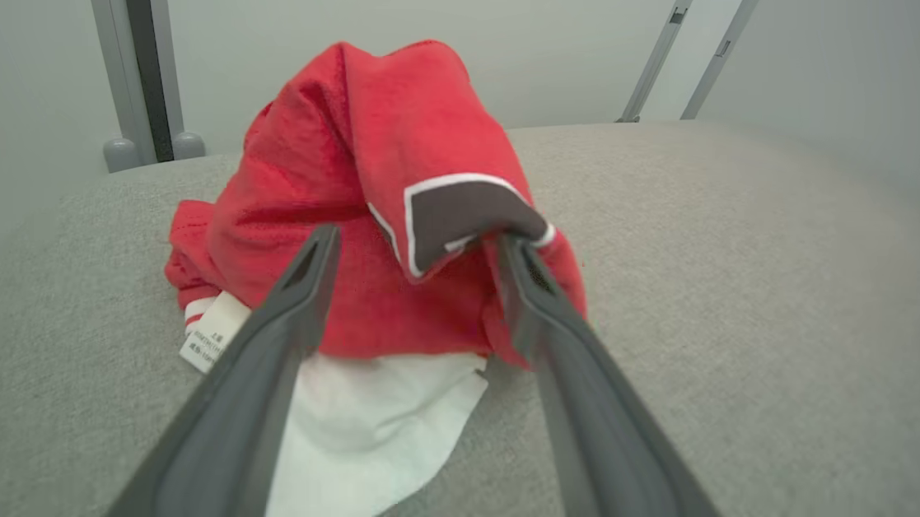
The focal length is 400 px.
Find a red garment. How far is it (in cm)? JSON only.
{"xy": [378, 157], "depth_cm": 12.6}
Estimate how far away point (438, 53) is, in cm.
15.0
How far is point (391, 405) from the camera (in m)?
0.14
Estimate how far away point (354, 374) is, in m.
0.15
